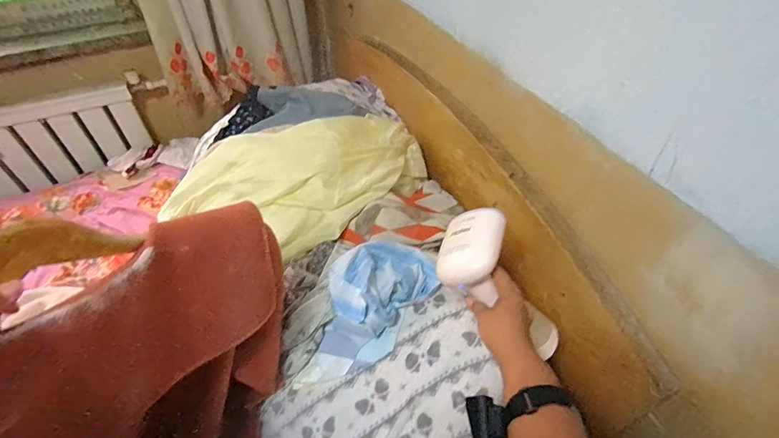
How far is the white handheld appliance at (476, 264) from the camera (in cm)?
60.5
